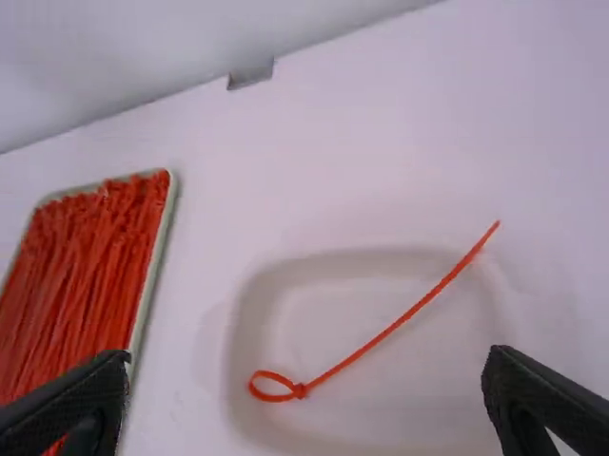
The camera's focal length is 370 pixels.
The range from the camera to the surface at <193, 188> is 41.3 centimetres.
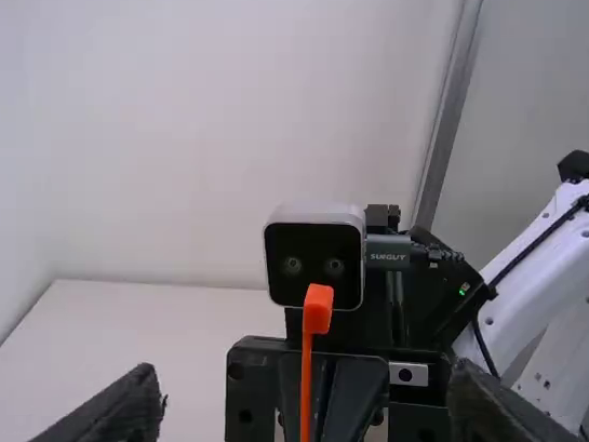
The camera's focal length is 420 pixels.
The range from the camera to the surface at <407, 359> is 18.9 centimetres.
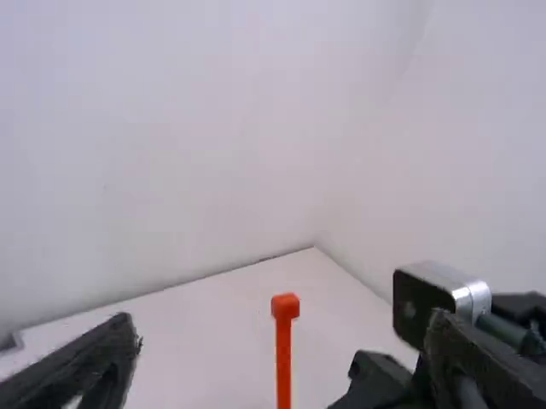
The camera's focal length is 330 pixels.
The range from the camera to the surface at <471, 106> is 79.4 centimetres.
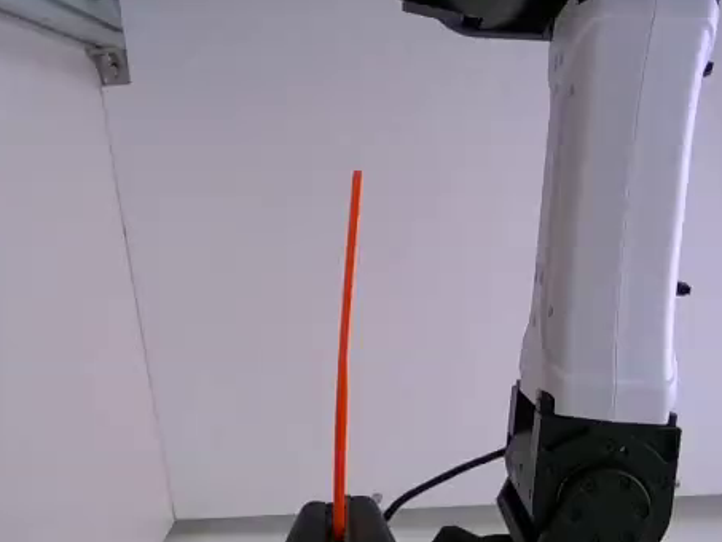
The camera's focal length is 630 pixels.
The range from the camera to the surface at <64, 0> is 63.9 centimetres.
